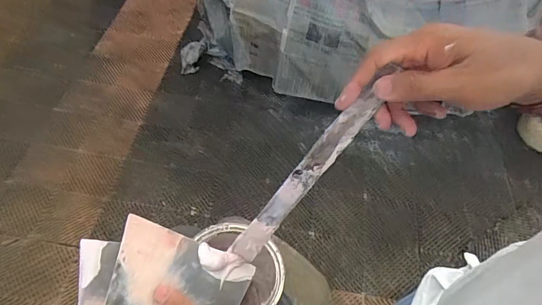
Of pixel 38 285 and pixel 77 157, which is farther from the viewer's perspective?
pixel 77 157

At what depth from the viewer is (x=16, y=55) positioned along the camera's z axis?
6.409 ft

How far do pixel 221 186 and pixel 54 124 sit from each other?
77.5cm

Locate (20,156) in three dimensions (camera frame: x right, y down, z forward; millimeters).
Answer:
(-1014, 18, 1654)

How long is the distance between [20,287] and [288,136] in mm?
1154

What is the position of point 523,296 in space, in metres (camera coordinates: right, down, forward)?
(0.173, 0.098, 0.280)

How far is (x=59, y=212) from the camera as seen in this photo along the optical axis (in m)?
1.557

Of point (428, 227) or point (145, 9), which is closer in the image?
point (428, 227)

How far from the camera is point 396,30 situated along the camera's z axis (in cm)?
146.3

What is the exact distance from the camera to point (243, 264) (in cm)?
45.2

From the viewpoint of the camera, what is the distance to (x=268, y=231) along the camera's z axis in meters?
0.437

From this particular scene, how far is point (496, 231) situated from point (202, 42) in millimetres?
1563

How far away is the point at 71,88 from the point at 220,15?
77.9 cm

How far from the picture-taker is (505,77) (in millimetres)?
305

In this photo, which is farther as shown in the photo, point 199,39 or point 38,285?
point 199,39

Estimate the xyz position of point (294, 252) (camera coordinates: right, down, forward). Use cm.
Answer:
(6.5, 28.2, 115.5)

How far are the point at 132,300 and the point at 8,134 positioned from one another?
5.370 feet

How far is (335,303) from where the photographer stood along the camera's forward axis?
4.571ft

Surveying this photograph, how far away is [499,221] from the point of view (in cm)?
158.1

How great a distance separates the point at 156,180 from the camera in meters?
1.644

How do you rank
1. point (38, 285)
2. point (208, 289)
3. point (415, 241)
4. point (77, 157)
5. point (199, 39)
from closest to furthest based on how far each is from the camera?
1. point (208, 289)
2. point (38, 285)
3. point (415, 241)
4. point (77, 157)
5. point (199, 39)

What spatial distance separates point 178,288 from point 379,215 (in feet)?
4.190

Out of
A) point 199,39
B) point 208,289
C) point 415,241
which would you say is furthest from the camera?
point 199,39
